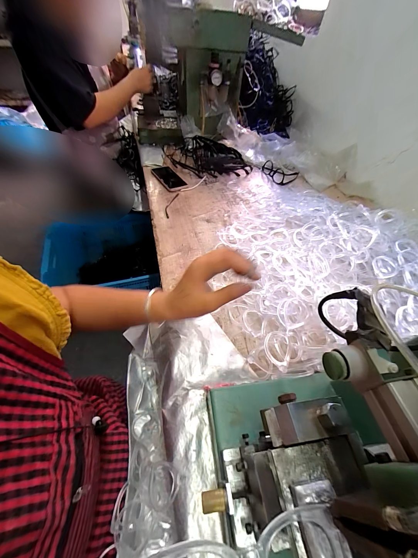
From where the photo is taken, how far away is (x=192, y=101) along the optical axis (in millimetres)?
1017

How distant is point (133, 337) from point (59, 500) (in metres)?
0.31

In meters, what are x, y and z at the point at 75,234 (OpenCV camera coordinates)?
(-0.865, -0.285, 1.446)

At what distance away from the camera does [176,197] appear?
2.684ft

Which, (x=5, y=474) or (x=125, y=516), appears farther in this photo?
(x=125, y=516)

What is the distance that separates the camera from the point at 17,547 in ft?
0.56

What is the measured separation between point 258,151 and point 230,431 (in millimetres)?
1197

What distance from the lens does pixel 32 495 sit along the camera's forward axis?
192 mm

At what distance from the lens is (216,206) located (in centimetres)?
81.4

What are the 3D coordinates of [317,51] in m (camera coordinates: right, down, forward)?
(0.568, -1.185, 1.168)

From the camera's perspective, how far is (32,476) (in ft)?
0.66

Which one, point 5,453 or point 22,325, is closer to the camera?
point 5,453

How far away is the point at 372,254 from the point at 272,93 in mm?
1237

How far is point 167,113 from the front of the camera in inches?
48.05

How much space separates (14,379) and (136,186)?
119.3 centimetres

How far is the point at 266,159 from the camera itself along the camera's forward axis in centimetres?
106.7

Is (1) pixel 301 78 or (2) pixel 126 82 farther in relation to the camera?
(1) pixel 301 78

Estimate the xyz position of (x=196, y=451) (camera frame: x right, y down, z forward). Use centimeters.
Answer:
(-1.9, 26.6, 34.5)

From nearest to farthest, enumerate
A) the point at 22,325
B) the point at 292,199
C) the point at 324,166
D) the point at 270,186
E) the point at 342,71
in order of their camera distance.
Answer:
the point at 22,325
the point at 292,199
the point at 270,186
the point at 324,166
the point at 342,71

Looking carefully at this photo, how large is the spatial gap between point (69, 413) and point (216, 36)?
1.24 m

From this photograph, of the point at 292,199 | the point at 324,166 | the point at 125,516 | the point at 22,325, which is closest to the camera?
the point at 22,325

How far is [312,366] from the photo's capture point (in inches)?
15.73

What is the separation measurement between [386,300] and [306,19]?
132.3 cm
